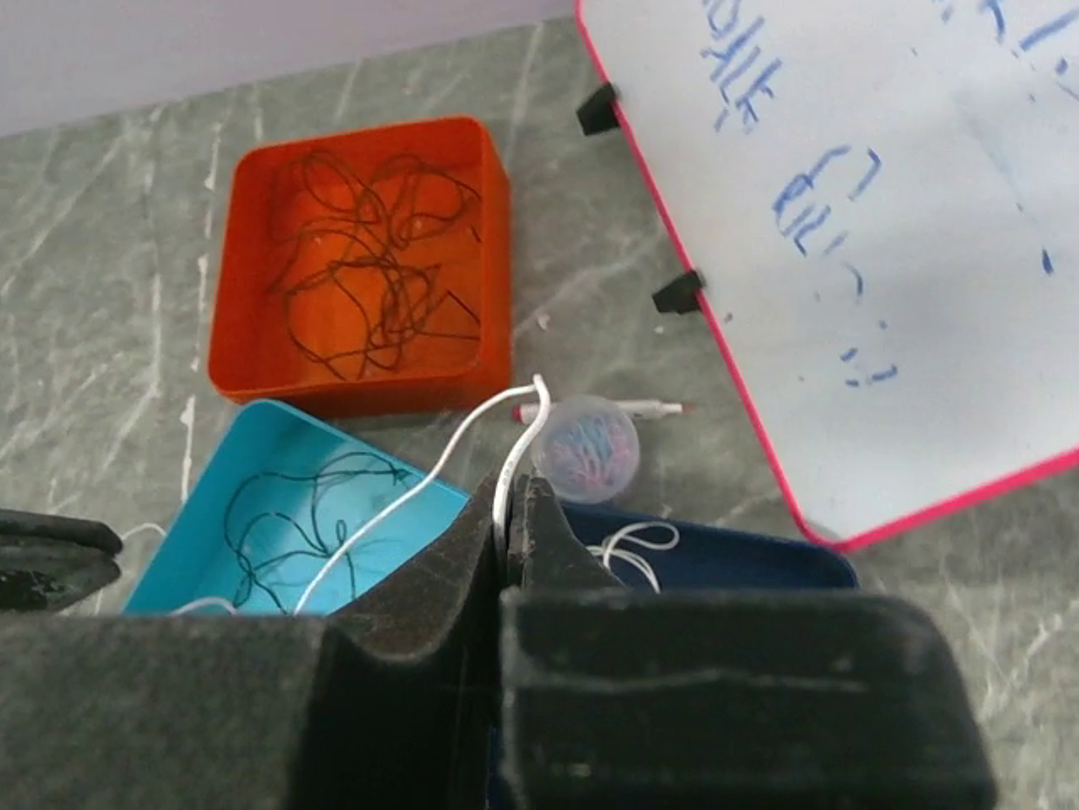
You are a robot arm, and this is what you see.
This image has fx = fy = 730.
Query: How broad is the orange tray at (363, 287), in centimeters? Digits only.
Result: 19.2
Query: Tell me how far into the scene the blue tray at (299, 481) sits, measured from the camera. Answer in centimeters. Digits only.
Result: 48.5
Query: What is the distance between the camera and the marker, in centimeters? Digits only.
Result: 44.8
